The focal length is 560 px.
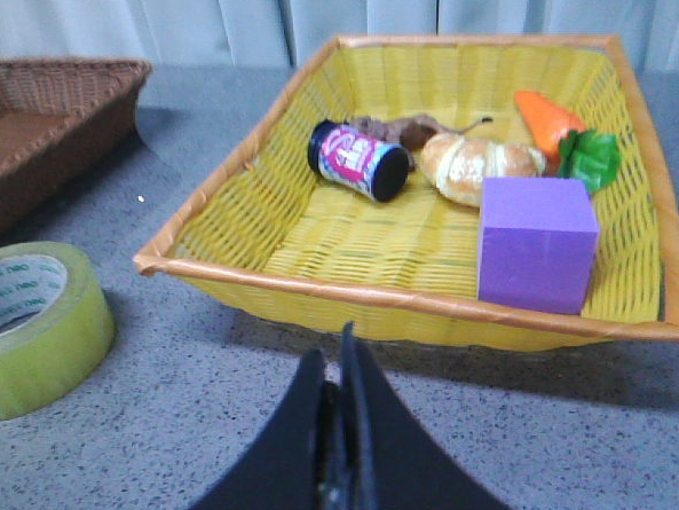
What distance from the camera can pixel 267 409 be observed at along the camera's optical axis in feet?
1.054

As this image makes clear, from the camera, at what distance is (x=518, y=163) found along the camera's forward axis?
0.421 meters

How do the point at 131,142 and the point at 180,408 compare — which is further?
the point at 131,142

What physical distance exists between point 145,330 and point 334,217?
0.550 feet

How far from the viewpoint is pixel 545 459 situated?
0.287 metres

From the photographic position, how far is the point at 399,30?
2.289 feet

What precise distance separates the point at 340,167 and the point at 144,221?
17.7cm

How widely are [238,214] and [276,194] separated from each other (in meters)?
0.056

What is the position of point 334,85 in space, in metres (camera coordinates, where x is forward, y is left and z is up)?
(0.564, 0.005, 0.171)

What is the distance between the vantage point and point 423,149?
47.2cm

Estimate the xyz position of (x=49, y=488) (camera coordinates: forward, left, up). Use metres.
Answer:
(0.292, 0.148, -0.119)

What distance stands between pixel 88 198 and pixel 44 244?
153 mm

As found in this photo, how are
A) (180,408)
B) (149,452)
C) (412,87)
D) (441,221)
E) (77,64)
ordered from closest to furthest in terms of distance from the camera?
(149,452)
(180,408)
(441,221)
(412,87)
(77,64)

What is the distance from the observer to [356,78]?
1.938 ft

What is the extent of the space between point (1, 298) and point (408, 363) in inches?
10.87

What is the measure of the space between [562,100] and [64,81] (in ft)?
1.784

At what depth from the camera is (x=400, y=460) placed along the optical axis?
75 millimetres

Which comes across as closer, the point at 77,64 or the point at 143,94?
the point at 77,64

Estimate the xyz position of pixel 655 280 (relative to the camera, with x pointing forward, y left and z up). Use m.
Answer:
(0.298, -0.163, -0.013)

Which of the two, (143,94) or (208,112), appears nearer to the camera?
(208,112)

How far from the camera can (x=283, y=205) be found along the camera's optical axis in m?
0.451

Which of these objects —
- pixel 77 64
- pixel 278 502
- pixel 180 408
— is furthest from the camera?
pixel 77 64

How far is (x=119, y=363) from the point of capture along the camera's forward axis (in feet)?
1.173
